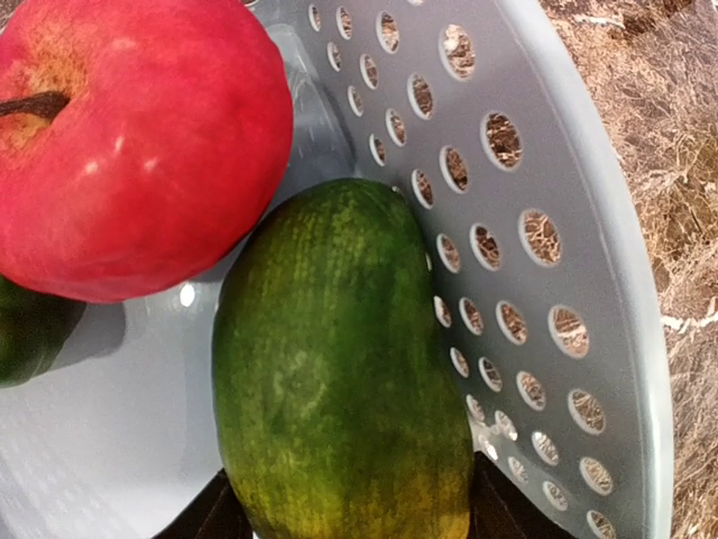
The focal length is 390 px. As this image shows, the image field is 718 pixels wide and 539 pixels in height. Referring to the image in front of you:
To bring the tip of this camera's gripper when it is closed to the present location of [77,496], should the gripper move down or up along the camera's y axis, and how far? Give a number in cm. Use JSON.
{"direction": "down", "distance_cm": 2.9}

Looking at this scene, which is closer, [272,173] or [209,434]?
[272,173]

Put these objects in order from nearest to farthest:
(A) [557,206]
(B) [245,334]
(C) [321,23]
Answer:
1. (A) [557,206]
2. (B) [245,334]
3. (C) [321,23]

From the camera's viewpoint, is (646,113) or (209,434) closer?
(209,434)

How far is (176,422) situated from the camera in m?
0.107

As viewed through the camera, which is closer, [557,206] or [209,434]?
[557,206]

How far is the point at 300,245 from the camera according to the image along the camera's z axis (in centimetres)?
6.9

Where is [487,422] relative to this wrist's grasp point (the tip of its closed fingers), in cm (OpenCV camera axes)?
(3.4, -1.3, 0.1)

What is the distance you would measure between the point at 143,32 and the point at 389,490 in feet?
0.289

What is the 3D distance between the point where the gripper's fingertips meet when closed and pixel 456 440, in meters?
0.035

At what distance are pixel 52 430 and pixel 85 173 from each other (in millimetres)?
112

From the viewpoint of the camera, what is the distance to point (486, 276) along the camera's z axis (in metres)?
0.068

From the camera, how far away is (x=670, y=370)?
0.140 metres

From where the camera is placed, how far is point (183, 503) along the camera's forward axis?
106mm

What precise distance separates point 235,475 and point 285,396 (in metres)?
0.023

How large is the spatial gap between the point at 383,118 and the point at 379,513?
0.082 metres

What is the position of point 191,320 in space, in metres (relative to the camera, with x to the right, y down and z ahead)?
(-0.047, 0.015, 0.108)

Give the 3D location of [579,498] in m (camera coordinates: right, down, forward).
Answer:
(0.046, 0.046, 0.059)

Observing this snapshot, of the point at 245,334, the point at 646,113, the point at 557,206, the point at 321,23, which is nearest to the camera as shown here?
the point at 557,206

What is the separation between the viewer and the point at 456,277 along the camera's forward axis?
0.081 m

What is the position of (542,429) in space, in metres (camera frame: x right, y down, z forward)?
(0.039, 0.032, 0.066)

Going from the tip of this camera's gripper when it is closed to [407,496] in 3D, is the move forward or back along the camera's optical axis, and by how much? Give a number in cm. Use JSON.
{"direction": "back", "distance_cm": 2.9}

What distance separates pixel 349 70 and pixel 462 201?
1.89 inches

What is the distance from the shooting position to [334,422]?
0.061 meters

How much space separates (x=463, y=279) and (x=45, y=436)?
0.481ft

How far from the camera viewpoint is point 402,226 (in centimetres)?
7.5

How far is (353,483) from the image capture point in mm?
61
